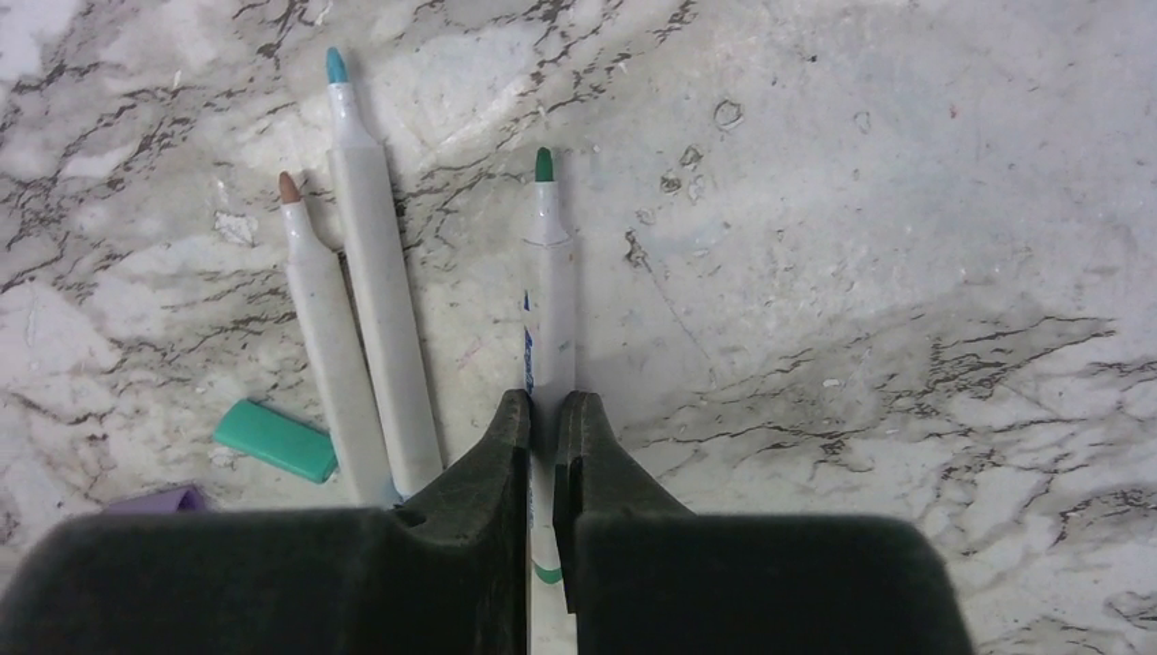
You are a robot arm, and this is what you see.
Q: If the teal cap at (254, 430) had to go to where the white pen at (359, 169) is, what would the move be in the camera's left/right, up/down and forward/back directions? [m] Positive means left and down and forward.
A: (-0.037, -0.062, -0.024)
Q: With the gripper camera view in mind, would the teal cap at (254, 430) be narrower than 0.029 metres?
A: yes
